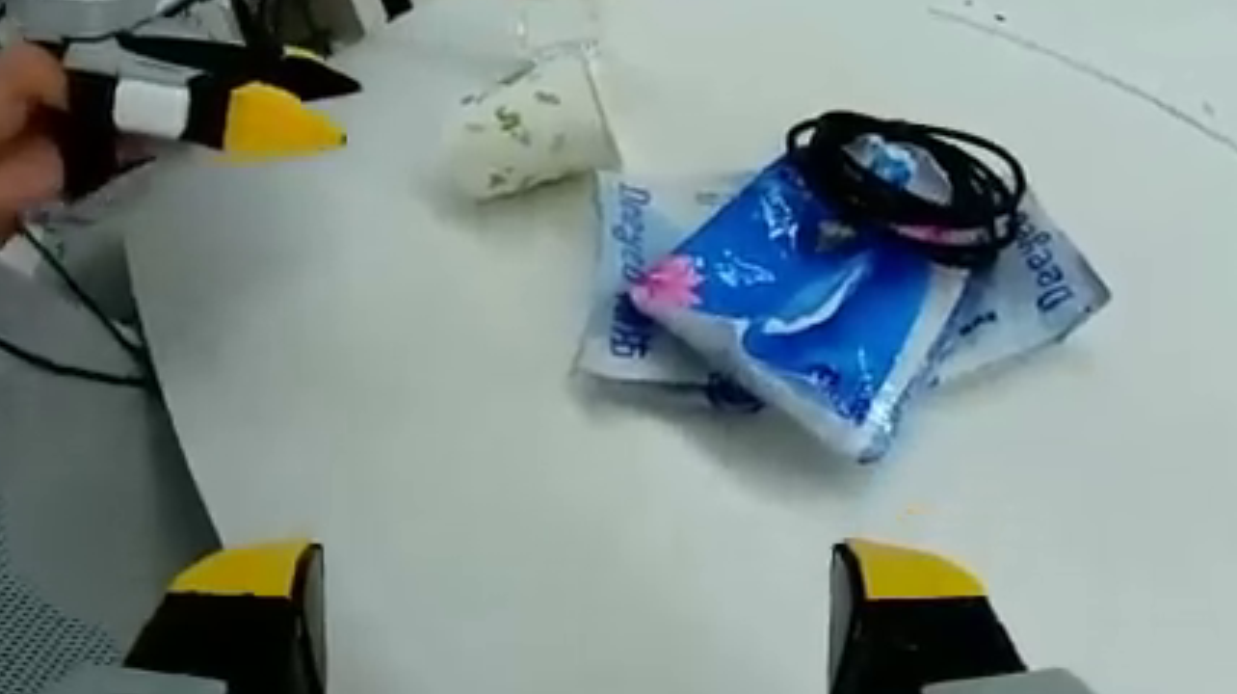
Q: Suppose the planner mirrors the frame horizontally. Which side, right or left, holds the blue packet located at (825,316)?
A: Left.
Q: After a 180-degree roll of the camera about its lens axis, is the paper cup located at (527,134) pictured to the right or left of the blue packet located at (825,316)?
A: Right.
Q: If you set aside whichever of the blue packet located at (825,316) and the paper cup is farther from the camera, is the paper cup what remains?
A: No.
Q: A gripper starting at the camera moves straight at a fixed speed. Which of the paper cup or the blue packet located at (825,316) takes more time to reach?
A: The paper cup.
